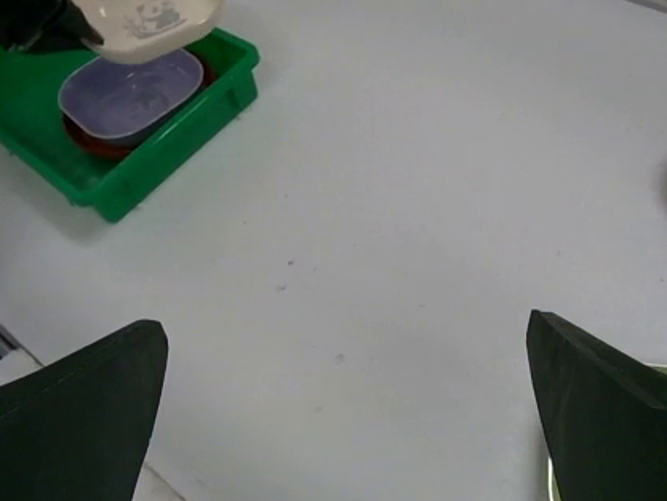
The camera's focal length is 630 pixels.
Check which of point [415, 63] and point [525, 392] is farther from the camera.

point [415, 63]

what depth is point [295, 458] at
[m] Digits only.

0.490

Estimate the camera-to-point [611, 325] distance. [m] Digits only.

0.504

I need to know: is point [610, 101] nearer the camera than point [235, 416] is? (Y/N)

N

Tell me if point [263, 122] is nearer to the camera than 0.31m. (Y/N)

N

